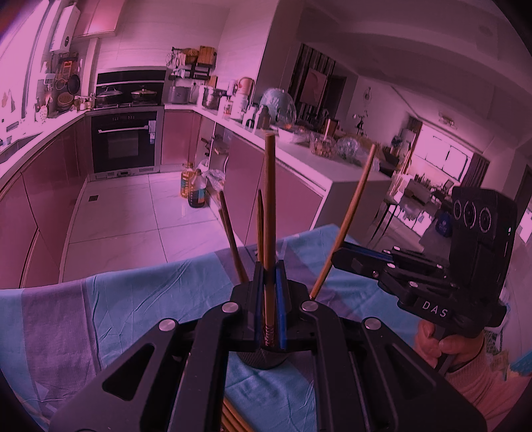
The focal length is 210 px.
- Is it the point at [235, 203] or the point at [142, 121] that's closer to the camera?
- The point at [235, 203]
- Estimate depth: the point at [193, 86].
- 207.4 cm
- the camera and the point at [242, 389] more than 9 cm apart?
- Yes
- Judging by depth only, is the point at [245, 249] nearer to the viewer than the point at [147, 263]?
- Yes
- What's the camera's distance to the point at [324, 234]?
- 52.8 cm
